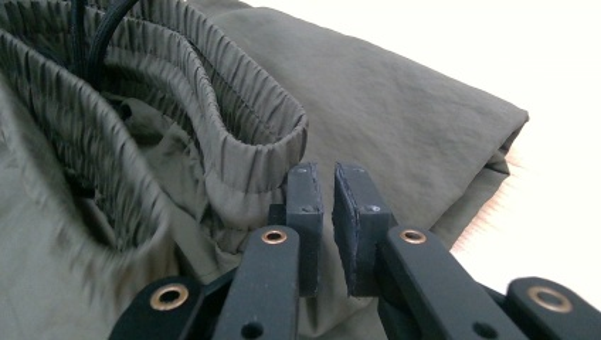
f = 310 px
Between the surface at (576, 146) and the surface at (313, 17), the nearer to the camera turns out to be the surface at (576, 146).
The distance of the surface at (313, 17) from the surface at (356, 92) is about 5 inches.
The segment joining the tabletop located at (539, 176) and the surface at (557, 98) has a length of 2 inches.
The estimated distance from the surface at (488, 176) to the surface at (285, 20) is 7 inches.
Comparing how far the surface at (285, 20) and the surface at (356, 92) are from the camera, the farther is the surface at (285, 20).
